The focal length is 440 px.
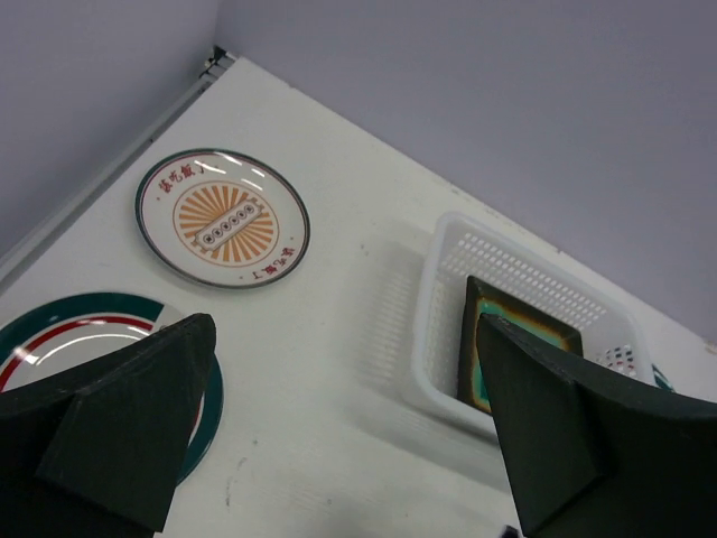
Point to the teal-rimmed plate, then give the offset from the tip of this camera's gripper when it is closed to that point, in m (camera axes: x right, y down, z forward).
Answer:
(67,336), offset (-0.258, 0.039, 0.239)

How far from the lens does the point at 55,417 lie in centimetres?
7.3

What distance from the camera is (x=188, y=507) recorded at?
0.367 metres

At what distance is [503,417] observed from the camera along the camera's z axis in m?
0.124

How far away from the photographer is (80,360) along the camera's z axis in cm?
38.6

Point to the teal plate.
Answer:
(536, 326)

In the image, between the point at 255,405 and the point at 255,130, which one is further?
the point at 255,130

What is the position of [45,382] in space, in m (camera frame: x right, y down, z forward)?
(-0.064, 0.022, 0.088)

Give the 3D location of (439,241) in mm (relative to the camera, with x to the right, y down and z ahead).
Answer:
(92, -39, 514)

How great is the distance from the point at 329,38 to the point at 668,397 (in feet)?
2.206

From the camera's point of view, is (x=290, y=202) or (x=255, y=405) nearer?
(x=255, y=405)

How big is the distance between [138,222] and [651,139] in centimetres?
68.2

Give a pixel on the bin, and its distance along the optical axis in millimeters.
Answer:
[448,325], 588 millimeters

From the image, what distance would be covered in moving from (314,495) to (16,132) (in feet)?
1.363

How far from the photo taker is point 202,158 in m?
0.532

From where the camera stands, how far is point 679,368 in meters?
0.782

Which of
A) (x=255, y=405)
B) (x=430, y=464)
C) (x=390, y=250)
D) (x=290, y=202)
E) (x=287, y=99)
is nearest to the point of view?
(x=255, y=405)

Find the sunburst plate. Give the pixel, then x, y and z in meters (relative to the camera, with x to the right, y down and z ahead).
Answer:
[223, 219], at (-0.163, -0.066, 0.517)

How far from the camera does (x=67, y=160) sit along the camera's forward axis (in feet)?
1.488

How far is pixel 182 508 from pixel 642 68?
718 mm

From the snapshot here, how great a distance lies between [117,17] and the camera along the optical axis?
41.9 centimetres
